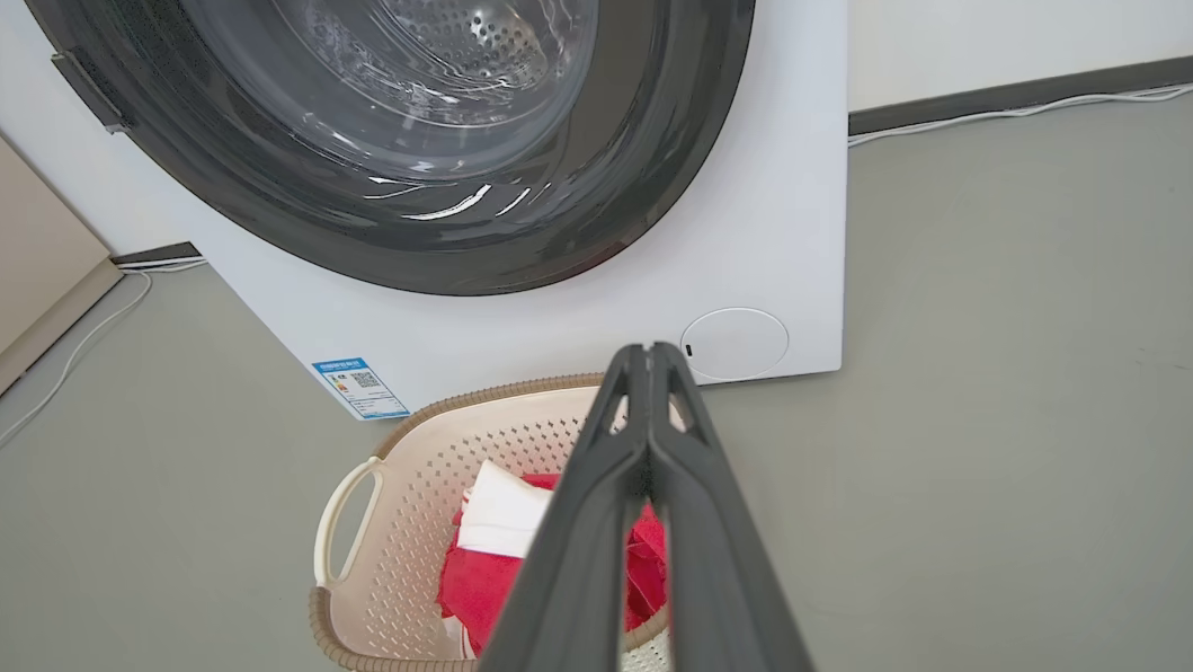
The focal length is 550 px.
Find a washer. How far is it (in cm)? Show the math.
Pixel: (472, 72)
Endpoints: (132, 139), (845, 139)
Size in the image = 845 − 132 = 713 px
Real size ≈ 54.5 cm
Depth = focal length × real size ÷ size in the image = 550 × 54.5 ÷ 713 = 42.0 cm
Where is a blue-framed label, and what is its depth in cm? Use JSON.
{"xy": [347, 374], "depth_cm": 64.0}
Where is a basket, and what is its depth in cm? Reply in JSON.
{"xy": [512, 425], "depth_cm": 53.7}
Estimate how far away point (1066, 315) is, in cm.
57.2
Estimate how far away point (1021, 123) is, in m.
0.824
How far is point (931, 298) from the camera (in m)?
0.632
